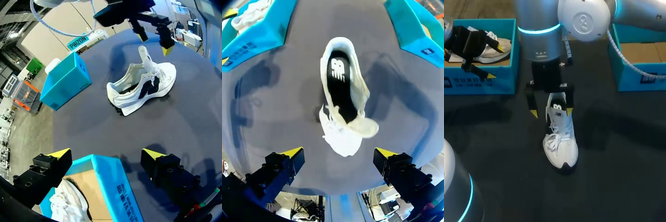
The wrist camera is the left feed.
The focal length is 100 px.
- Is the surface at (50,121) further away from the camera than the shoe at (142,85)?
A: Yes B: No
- A
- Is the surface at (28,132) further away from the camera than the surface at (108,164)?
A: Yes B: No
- A
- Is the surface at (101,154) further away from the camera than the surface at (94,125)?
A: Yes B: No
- B
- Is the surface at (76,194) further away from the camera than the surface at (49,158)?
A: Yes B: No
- A
